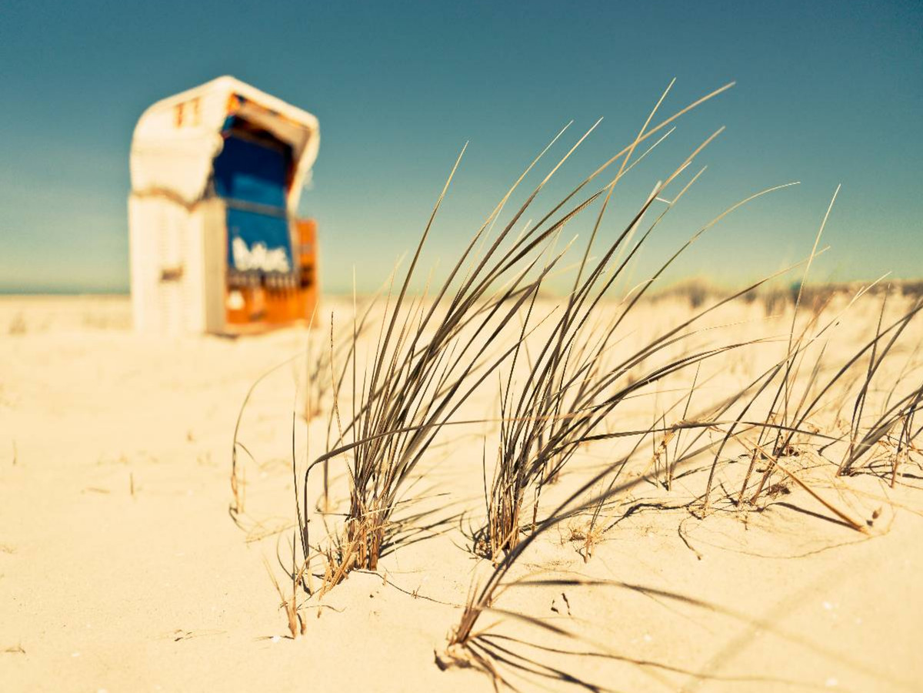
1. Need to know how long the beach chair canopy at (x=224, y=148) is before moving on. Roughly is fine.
about 1.2m
